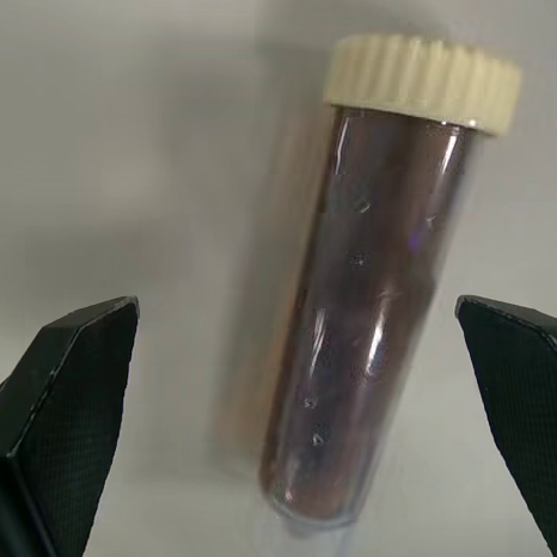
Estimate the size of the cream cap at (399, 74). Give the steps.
Actual span ≈ 3.6 cm
Edges: (332, 62), (516, 97)
Apparent span = √((516 - 332)² + (97 - 62)²) = 187 px
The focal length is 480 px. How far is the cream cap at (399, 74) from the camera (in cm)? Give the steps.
Depth = focal length · actual span / apparent span = 480 · 3.6 / 187 = 9.2 cm
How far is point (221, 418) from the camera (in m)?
0.141
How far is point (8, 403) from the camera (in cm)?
6.2
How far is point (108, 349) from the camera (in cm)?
8.4
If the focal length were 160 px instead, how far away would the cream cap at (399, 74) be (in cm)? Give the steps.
Depth = focal length · actual span / apparent span = 160 · 3.6 / 187 = 3.1 cm
